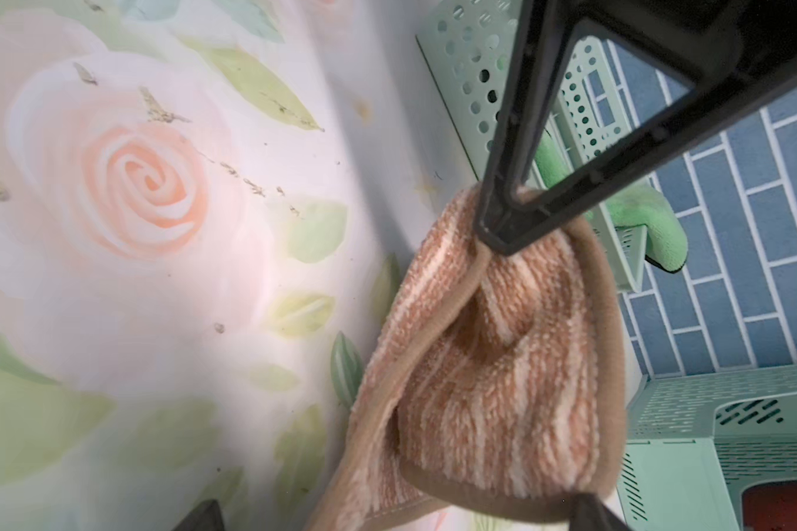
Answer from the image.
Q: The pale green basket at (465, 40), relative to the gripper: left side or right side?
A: Right.
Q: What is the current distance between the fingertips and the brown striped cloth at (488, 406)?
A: About 4.6 cm.
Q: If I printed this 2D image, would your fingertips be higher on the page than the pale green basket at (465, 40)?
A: No.
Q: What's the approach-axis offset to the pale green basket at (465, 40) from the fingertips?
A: About 26.9 cm.
